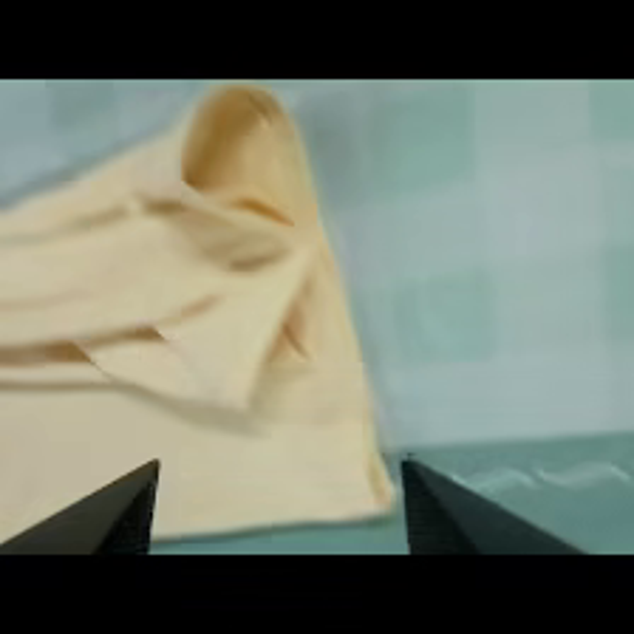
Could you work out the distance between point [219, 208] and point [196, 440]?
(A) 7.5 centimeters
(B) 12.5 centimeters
B
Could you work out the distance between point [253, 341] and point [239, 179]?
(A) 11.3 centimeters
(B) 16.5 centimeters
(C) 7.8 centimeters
C
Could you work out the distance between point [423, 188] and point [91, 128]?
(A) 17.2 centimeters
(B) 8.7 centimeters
A
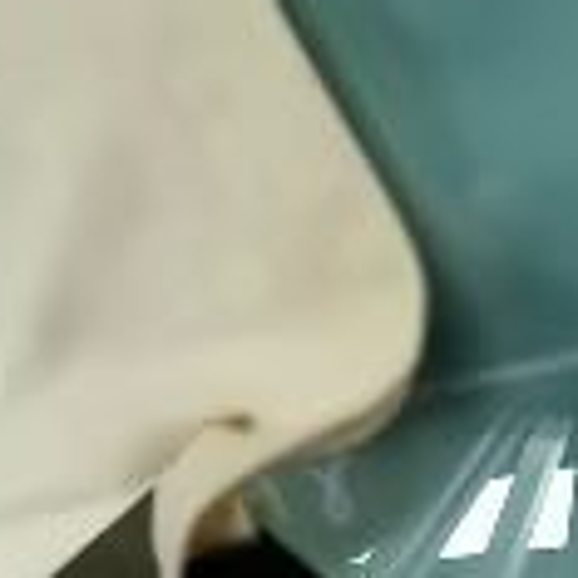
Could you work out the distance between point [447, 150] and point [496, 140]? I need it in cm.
0.7 centimeters
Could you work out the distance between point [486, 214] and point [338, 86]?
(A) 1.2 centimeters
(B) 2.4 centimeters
B
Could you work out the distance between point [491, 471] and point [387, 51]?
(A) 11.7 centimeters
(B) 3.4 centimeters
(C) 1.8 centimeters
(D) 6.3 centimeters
D
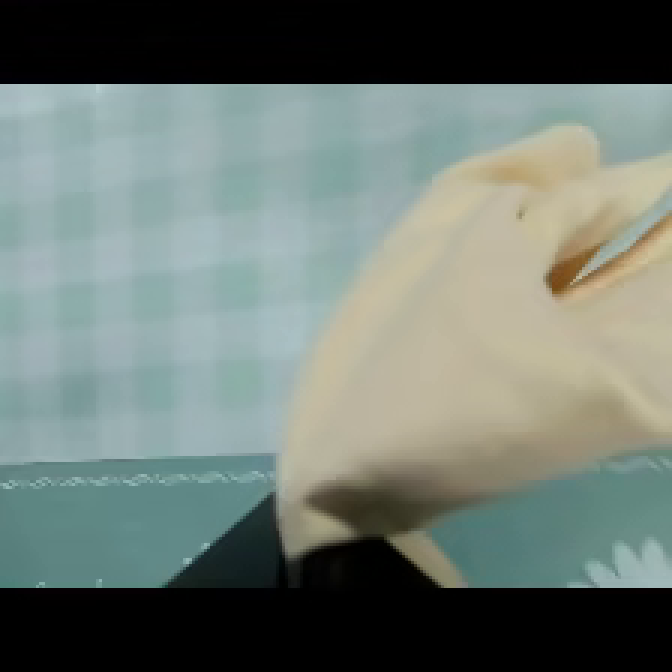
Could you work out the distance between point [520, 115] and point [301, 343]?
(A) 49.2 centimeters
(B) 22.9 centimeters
B
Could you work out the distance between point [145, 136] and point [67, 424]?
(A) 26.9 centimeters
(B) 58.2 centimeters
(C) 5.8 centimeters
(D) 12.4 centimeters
A
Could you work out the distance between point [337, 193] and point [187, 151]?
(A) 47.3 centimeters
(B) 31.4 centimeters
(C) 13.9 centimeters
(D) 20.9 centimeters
C
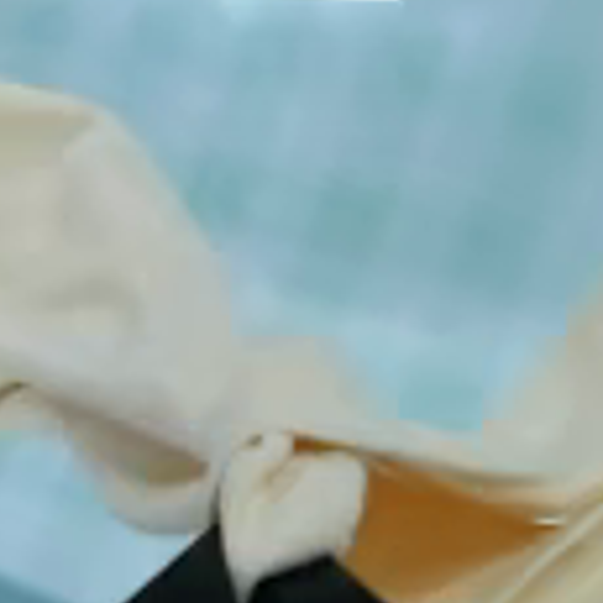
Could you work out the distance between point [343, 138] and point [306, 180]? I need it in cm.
2.8 centimeters
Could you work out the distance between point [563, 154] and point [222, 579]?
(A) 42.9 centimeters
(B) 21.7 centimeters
A
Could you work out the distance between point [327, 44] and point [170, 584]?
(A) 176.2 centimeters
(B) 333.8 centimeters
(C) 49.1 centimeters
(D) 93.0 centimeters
C
